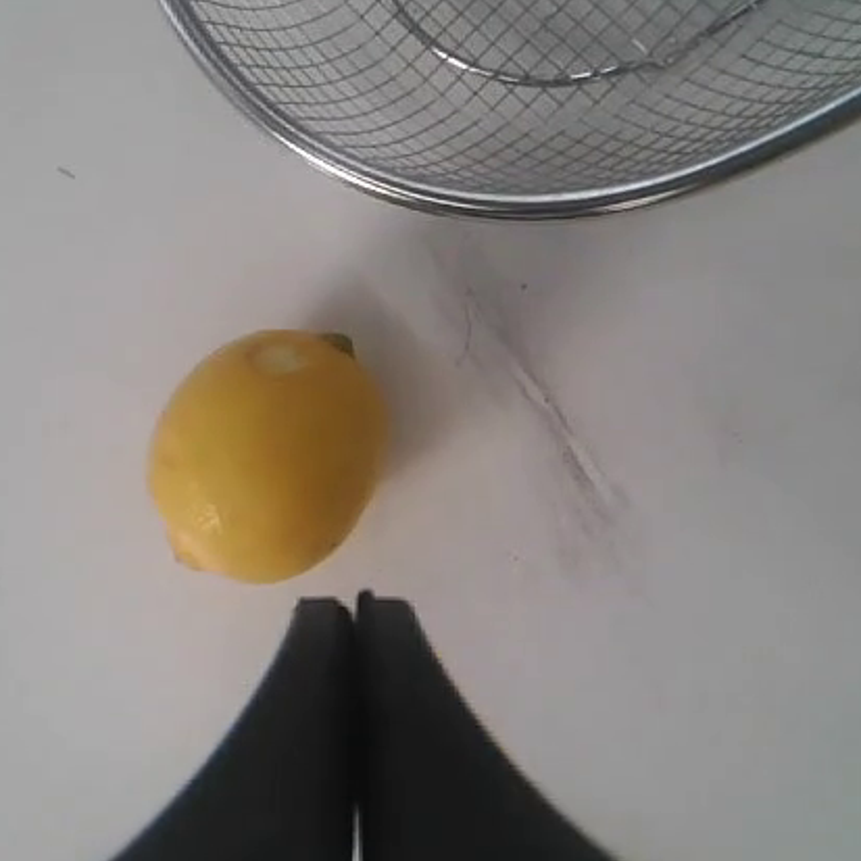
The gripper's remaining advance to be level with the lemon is 12 centimeters.
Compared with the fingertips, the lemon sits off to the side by 2 centimeters to the left.
